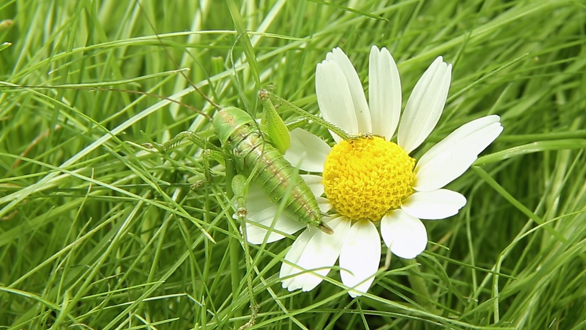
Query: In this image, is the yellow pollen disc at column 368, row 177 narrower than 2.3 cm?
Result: yes
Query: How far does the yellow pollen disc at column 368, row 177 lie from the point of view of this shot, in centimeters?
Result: 11
